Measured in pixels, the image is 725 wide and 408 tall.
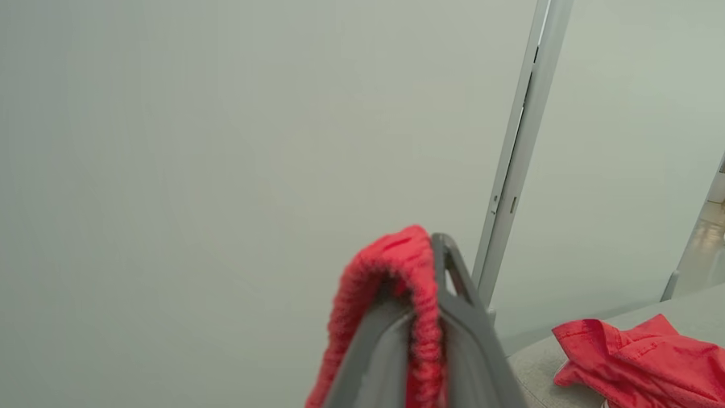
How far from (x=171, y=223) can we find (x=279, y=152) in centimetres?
15.5

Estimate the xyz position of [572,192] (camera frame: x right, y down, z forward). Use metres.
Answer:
(0.477, -0.029, 0.841)

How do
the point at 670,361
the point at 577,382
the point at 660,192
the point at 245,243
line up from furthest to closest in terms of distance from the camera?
the point at 660,192, the point at 245,243, the point at 577,382, the point at 670,361

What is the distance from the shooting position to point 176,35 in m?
0.435

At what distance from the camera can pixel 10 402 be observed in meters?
0.478

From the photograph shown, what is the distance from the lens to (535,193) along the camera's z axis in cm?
78.7

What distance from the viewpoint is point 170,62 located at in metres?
0.441

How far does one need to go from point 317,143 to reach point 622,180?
804 mm

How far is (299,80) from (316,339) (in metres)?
0.405

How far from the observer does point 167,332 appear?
539mm

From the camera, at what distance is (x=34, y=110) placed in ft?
1.336

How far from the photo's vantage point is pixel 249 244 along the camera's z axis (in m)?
0.550

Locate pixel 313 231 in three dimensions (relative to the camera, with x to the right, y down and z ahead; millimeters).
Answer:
(-69, 41, 587)

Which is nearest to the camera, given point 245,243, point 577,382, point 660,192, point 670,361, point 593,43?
point 670,361

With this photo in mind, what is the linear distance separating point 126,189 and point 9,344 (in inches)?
8.68

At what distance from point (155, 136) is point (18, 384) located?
0.335m

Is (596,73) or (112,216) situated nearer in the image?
(112,216)

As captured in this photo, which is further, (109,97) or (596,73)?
(596,73)

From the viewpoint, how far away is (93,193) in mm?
452

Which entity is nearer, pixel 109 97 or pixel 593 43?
pixel 109 97

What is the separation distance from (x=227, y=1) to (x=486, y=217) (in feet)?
1.801

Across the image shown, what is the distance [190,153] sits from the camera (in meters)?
0.482

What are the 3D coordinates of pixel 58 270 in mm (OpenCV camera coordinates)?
(-333, 74, 461)
